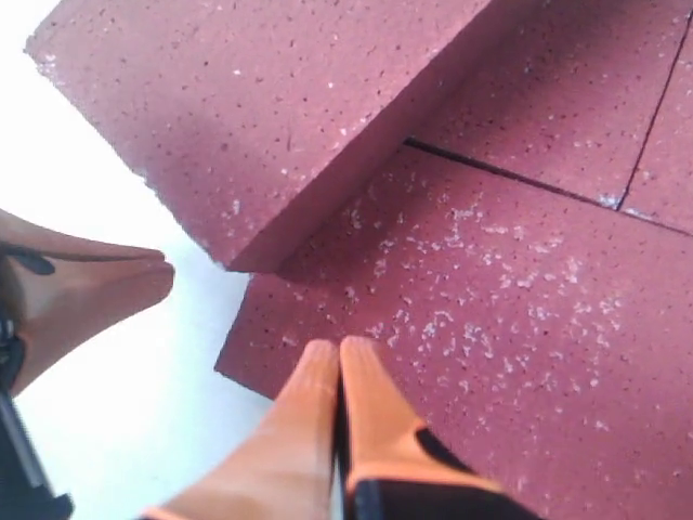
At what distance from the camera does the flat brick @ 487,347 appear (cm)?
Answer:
20.4 cm
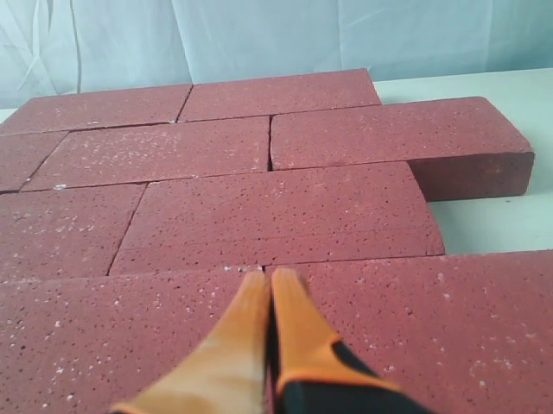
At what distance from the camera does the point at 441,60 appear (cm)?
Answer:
65.4 cm
